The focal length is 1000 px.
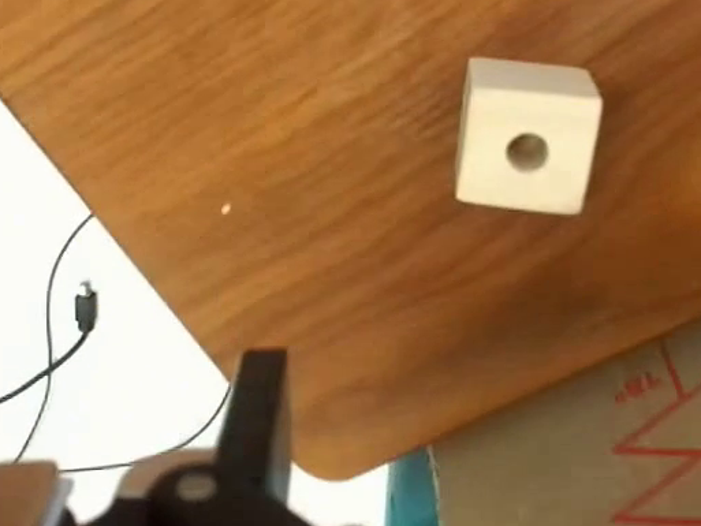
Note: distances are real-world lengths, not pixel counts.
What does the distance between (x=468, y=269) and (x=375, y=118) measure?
5.1 centimetres

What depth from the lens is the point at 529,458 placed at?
0.926 ft

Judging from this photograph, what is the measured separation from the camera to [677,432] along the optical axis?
0.253 meters

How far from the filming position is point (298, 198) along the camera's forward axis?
0.279 meters

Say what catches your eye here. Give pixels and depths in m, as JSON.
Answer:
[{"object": "cube", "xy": [526, 145], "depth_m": 0.247}]

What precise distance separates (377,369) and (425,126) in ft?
0.255

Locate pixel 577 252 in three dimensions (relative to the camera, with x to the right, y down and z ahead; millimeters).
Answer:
(63, -3, 275)

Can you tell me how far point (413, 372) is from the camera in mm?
299

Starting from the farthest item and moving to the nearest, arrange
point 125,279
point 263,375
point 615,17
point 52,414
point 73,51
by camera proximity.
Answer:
point 52,414, point 125,279, point 73,51, point 615,17, point 263,375

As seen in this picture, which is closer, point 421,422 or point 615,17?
point 615,17

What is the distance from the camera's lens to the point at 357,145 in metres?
0.270

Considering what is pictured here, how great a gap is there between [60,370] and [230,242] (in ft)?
3.373

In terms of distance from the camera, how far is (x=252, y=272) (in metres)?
0.292

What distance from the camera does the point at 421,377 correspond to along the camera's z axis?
300 mm

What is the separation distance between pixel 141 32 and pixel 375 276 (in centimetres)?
9.2

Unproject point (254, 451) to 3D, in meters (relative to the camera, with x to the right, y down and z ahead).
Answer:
(-0.012, 0.023, 0.125)

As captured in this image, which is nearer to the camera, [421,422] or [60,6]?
[60,6]

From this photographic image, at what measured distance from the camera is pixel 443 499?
0.943 feet
